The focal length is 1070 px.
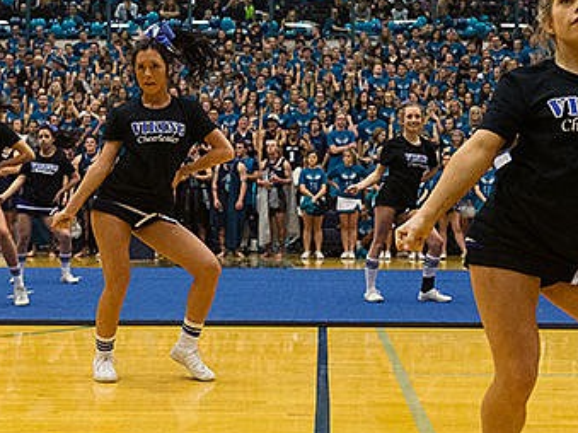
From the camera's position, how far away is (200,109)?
6658 mm

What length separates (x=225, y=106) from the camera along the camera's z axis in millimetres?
19223

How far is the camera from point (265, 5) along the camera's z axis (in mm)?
21945

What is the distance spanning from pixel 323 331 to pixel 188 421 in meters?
3.28

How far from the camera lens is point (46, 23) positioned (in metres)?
22.0

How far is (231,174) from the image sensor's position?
60.0 feet

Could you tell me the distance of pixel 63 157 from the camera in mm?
14106

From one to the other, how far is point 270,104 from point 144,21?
410 centimetres

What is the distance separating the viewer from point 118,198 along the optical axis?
21.1 ft

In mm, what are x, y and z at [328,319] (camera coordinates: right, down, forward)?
(322, 849, 8924)

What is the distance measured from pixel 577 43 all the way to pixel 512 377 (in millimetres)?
1177

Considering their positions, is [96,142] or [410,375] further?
[96,142]

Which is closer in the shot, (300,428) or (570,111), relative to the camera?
(570,111)

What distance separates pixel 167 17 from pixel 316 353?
51.3ft

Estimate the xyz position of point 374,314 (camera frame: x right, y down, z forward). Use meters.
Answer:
(0.74, 0.85, 9.37)

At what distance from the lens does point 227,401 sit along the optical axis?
5.76 m

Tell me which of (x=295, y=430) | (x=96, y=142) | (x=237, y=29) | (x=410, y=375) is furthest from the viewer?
(x=237, y=29)

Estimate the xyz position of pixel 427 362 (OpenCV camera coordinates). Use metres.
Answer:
(0.89, 0.94, 7.02)

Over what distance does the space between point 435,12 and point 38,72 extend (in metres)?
8.10

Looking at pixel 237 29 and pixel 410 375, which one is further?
pixel 237 29

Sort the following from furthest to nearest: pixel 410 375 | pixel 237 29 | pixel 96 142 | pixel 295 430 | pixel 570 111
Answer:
pixel 237 29 → pixel 96 142 → pixel 410 375 → pixel 295 430 → pixel 570 111

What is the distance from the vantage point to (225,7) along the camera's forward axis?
72.0 feet

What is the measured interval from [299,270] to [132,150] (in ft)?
26.9
